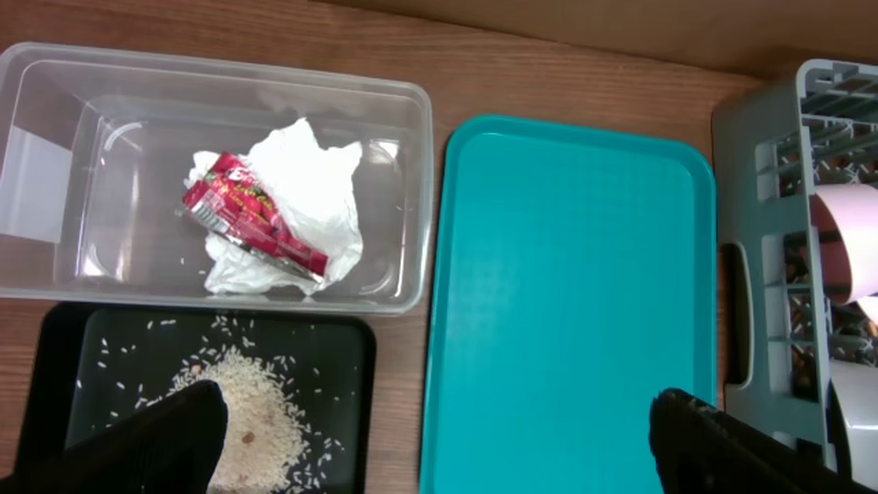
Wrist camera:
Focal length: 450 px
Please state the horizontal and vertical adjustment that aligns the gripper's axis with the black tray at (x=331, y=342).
103 millimetres left, then 194 millimetres down
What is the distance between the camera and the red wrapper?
378 millimetres
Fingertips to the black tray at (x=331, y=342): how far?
348 millimetres
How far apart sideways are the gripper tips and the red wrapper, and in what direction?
181 millimetres left
